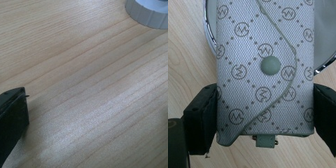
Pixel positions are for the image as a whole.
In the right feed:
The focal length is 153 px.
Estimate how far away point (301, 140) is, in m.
0.244
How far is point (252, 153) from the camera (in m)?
0.224
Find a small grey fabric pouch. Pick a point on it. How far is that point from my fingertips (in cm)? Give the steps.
Where the fingertips would meet: pixel (263, 92), depth: about 11.2 cm
Small grey fabric pouch: pixel (265, 66), depth: about 8.3 cm
Forward = object depth - fingertip depth = 8.3 - 11.2 = -2.9 cm
Right of the fingertips: about -0.2 cm
Down from the fingertips: about -1.6 cm
Distance = sqrt(forward^2 + right^2 + down^2) = sqrt((-2.9)^2 + (-0.2)^2 + (-1.6)^2) = 3.3 cm
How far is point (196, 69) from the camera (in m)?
0.200
